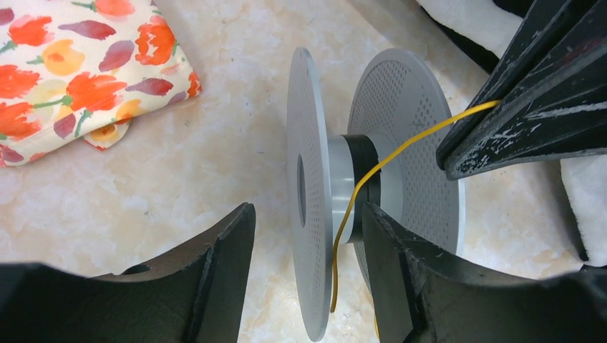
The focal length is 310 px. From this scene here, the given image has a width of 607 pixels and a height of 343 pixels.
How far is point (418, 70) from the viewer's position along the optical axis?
171 millimetres

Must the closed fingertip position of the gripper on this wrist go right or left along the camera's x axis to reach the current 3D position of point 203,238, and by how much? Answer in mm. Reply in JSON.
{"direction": "left", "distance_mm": 34}

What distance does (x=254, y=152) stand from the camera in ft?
1.090

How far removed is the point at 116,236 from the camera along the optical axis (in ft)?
0.985

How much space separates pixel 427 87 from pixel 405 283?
11.6 centimetres

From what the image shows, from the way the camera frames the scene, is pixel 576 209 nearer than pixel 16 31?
No

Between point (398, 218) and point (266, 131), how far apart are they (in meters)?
0.191

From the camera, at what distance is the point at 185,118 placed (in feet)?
1.077

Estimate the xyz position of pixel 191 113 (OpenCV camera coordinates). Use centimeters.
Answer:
(-12.5, -6.2, 33.0)

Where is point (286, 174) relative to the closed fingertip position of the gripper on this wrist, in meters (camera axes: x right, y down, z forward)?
(-0.023, -0.016, 0.183)

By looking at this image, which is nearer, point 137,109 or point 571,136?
point 571,136

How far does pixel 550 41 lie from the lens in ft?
0.346

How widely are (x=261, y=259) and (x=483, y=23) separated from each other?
32.8cm

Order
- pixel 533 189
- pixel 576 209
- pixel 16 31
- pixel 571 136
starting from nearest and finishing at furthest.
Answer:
pixel 571 136, pixel 16 31, pixel 576 209, pixel 533 189

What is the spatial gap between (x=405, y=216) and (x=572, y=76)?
10.9 cm

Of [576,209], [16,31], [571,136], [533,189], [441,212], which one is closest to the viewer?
[571,136]

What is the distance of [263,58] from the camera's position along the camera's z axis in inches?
13.83

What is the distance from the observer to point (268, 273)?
31.4cm

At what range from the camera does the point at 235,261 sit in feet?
0.358

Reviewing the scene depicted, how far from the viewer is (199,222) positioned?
0.313 meters

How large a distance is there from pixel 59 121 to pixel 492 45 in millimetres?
418

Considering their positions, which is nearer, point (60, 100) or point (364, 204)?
point (364, 204)

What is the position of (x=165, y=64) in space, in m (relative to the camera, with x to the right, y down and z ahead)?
(-0.135, -0.101, 0.291)

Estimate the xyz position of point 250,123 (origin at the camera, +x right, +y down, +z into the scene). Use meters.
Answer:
(-0.063, -0.052, 0.337)

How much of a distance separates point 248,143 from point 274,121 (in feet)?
0.123

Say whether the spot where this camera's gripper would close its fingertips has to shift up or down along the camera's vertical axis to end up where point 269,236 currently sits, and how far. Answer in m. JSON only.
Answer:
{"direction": "down", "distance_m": 0.048}

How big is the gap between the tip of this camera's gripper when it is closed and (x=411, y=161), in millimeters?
72
